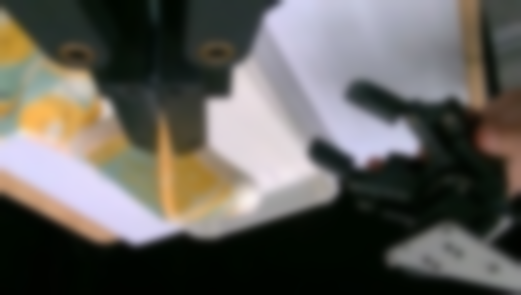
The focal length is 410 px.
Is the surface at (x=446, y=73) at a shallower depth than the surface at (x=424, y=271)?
No.
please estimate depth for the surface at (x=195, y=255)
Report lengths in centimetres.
144.5
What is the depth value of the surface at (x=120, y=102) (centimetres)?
7.9
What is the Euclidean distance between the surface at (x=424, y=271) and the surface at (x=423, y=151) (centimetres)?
9.3
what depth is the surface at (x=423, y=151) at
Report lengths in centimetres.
34.3
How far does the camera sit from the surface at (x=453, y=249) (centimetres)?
28.6
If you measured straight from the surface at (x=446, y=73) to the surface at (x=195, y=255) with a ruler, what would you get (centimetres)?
118.3
